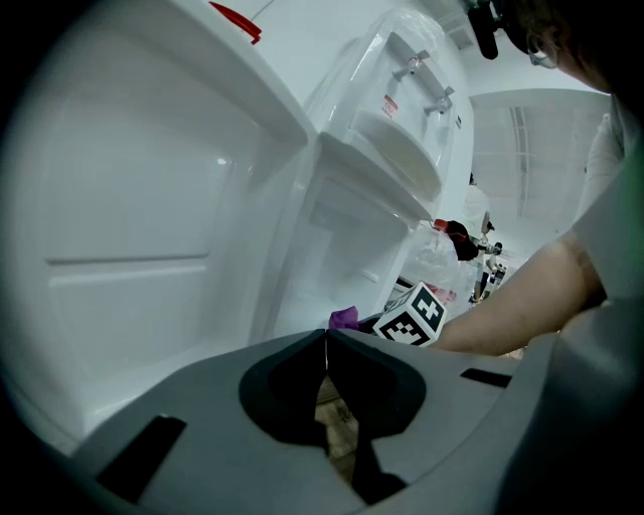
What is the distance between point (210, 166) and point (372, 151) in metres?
0.180

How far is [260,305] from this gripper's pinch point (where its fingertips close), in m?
0.112

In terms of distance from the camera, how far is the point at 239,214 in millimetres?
138

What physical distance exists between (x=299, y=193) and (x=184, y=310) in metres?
0.176

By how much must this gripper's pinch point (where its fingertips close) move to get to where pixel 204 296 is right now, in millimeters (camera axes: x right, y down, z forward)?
(-132, -12, 24)

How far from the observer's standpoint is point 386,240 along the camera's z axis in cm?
32.1

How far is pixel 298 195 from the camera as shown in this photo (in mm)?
163

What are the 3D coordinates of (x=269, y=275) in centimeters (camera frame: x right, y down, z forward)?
(-6.5, 2.2, 17.6)

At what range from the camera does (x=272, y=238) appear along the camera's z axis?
0.161 m

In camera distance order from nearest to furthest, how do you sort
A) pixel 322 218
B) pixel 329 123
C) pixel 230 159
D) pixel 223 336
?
1. pixel 230 159
2. pixel 329 123
3. pixel 223 336
4. pixel 322 218

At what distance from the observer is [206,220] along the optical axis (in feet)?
0.376

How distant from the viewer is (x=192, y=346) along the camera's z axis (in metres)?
0.131

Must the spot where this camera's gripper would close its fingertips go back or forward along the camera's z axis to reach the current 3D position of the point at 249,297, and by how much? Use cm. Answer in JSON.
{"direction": "forward", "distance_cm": 5.8}

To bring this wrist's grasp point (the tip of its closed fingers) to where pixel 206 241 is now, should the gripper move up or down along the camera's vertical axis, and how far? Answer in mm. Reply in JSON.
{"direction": "up", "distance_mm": 68}

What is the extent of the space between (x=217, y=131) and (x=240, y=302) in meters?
0.175

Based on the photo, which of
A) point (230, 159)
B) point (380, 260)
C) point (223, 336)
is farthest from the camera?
point (380, 260)

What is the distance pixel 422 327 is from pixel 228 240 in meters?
0.244

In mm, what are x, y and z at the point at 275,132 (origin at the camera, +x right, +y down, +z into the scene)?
(-47, -124, 122)

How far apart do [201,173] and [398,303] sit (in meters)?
0.261

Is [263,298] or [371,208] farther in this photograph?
[371,208]

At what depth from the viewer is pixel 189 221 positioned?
100mm

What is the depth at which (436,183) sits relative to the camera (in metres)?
0.207

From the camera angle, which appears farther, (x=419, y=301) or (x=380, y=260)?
(x=380, y=260)

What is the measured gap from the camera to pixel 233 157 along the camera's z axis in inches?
4.34

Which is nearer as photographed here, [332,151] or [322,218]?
[332,151]

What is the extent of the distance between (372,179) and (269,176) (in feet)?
0.514

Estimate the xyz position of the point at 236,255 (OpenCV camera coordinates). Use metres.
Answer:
(-0.091, -0.001, 0.148)
